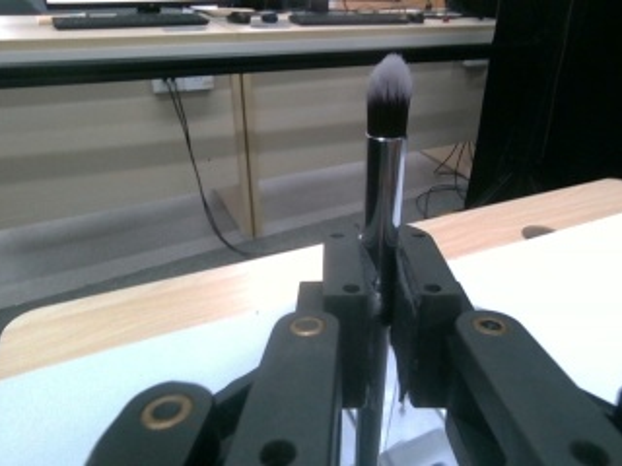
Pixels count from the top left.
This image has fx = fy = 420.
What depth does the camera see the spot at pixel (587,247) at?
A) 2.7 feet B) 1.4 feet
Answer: B
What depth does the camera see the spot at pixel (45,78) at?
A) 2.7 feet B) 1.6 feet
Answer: A
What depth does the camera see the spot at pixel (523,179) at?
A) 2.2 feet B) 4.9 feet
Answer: B
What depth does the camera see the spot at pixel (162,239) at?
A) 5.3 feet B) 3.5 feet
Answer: A
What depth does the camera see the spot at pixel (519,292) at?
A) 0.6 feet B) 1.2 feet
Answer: B
